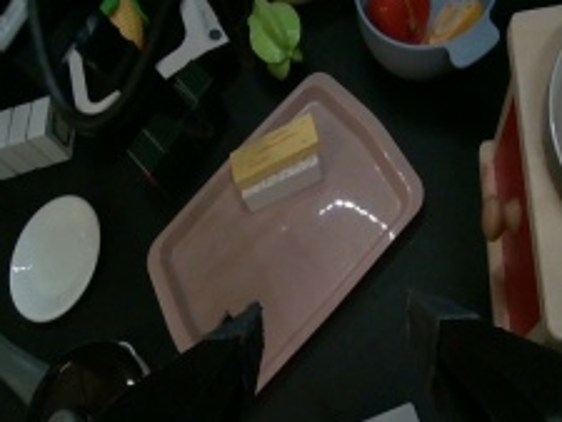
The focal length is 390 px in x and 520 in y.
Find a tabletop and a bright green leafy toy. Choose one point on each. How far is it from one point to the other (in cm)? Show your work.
Tabletop: at (435, 250), depth ≈ 30.7 cm
Bright green leafy toy: at (278, 36), depth ≈ 35.6 cm
Gap in the image plane ≈ 19.6 cm
Depth gap = 35.6 - 30.7 = 4.9 cm
Distance = √(gap in the image plane² + depth gap²) = √(19.6² + 4.9²) = 20.2 cm
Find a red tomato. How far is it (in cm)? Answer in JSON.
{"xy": [403, 1], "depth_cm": 32.0}
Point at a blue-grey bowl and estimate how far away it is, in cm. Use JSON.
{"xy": [405, 58], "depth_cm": 31.1}
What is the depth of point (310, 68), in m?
0.39
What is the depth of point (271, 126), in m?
0.36
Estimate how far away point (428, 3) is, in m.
0.33
